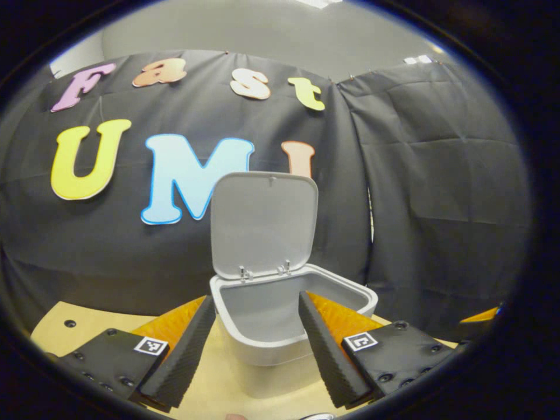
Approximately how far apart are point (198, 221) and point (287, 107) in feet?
2.593

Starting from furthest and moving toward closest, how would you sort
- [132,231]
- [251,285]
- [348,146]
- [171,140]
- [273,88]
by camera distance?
[348,146], [273,88], [171,140], [132,231], [251,285]

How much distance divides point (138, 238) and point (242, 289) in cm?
41.7

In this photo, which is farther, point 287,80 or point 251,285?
point 287,80

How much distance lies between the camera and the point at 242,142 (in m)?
0.696

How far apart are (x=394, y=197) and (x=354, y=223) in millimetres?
268

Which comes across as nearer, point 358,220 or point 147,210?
point 147,210

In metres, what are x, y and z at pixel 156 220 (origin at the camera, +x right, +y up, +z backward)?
(-0.401, -0.038, -0.509)

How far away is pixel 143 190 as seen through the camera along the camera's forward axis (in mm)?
494

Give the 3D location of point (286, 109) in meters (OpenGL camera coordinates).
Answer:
(0.053, 0.592, -0.849)

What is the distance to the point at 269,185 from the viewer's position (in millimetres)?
361

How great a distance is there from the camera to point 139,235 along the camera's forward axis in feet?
1.563

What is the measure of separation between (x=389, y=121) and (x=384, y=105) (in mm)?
150

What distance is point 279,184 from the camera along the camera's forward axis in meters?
0.373

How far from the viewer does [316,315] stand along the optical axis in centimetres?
10.5

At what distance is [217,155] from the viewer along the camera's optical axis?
0.639m

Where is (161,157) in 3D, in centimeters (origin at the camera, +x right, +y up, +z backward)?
(-40.1, 21.3, -53.0)

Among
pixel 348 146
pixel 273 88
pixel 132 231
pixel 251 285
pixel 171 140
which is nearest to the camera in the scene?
pixel 251 285

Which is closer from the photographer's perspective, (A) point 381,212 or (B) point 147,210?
(B) point 147,210

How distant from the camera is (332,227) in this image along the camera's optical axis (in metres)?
0.901

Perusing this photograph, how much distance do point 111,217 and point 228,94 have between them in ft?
2.524

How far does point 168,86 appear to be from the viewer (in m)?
0.541

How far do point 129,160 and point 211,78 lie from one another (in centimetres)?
60.0
